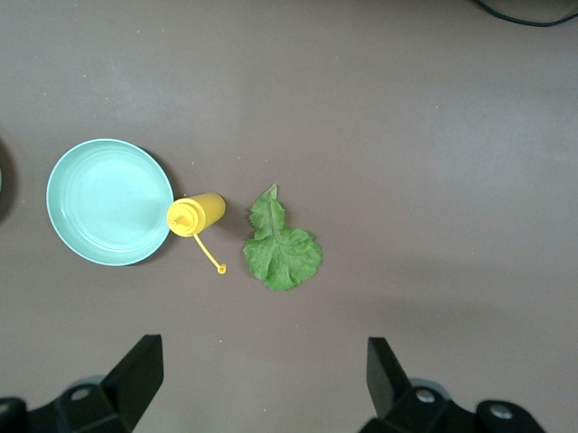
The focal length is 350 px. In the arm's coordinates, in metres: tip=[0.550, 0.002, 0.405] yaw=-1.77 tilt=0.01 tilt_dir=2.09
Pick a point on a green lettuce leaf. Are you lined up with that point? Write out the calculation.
Green lettuce leaf: at (284, 256)
Where the gripper would land: (284, 224)
Offset right in the picture ≈ -0.001 m
Offset up in the picture ≈ -0.051 m
Picture right, in the arm's axes = (cos(yaw), sin(yaw)) = (cos(-1.77), sin(-1.77)) = (-0.198, -0.980)
Picture up, in the arm's axes = (-sin(yaw), cos(yaw)) = (0.980, -0.198)
Move = offset right × picture right + offset up × picture up = -0.001 × (-0.198, -0.980) + (-0.051) × (0.980, -0.198) = (-0.050, 0.011) m
Goal = tip + move = (0.550, 0.002) + (-0.050, 0.011) = (0.500, 0.013) m
Distance to move = √((-0.050)² + 0.011²) = 0.051 m
Lined up (within 0.02 m)? 0.051 ≥ 0.02, so no
